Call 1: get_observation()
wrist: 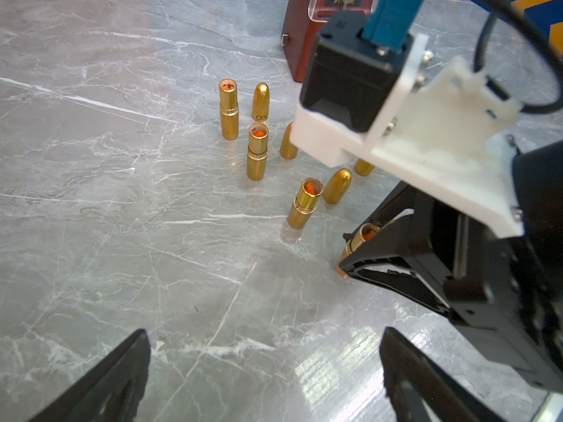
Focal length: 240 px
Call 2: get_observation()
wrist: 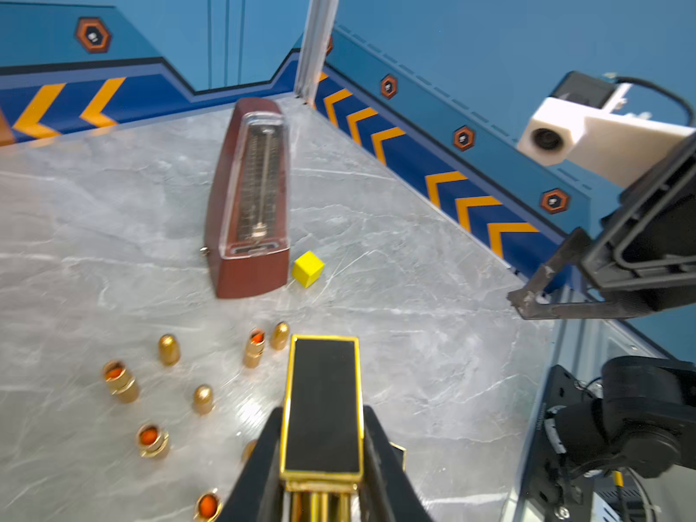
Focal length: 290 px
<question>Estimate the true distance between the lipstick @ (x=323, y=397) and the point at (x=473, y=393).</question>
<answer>37.5 centimetres</answer>
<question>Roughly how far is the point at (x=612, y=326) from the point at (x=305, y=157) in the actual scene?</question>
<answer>64.6 centimetres</answer>
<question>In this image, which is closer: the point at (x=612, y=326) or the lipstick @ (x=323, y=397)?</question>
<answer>The lipstick @ (x=323, y=397)</answer>
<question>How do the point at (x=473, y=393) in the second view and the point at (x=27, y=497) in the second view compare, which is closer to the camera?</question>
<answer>The point at (x=27, y=497) in the second view</answer>
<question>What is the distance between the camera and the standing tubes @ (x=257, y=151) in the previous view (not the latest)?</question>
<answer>20.3 centimetres</answer>
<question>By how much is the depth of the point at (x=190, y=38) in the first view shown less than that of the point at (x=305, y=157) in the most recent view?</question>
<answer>24.6 centimetres</answer>
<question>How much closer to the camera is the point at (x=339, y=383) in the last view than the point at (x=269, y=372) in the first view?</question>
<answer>8.9 centimetres</answer>
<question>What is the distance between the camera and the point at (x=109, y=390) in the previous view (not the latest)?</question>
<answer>6.6 centimetres</answer>
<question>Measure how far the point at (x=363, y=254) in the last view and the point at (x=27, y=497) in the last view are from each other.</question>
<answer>41.5 centimetres</answer>
